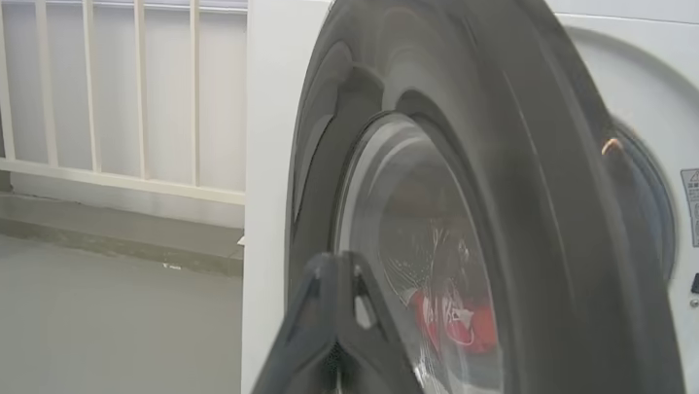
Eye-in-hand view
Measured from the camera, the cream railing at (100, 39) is 161.4 cm away.
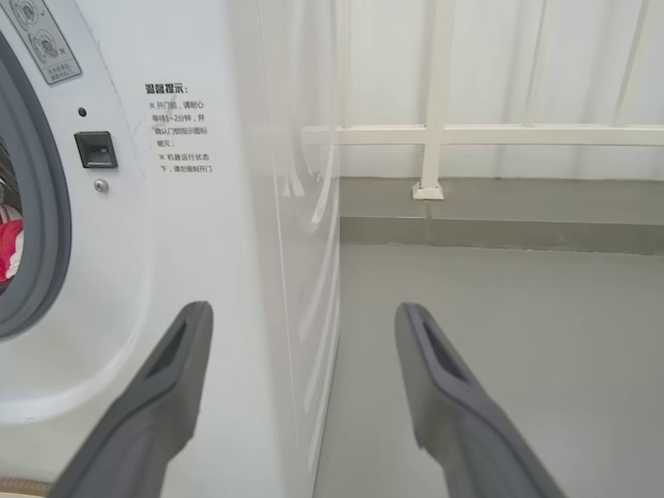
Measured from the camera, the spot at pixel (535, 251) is 115.5 cm away.
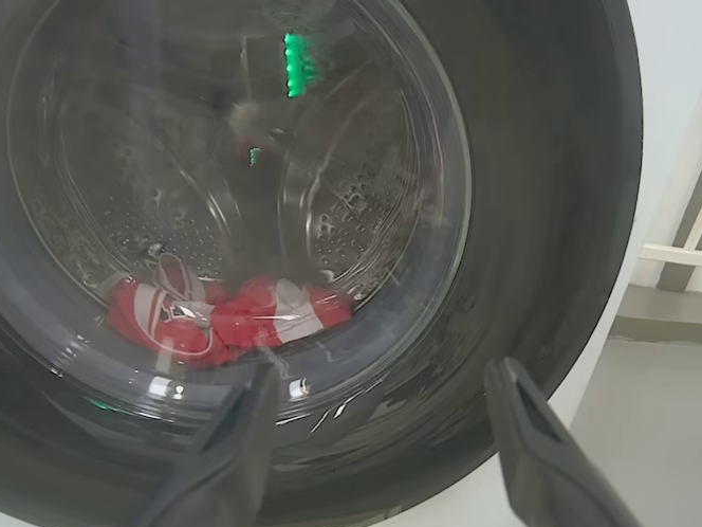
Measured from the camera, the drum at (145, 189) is 40.6 cm away.
